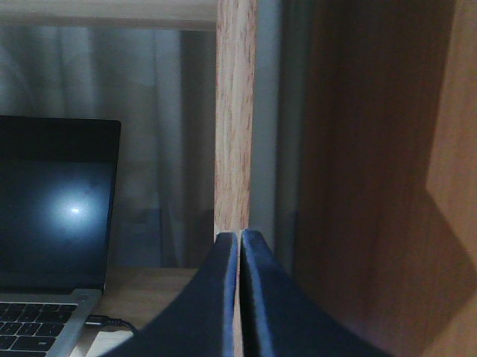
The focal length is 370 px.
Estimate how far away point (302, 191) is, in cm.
64.0
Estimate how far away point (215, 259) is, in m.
0.096
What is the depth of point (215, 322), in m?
0.069
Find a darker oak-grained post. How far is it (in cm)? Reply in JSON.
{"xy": [234, 111], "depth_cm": 18.1}
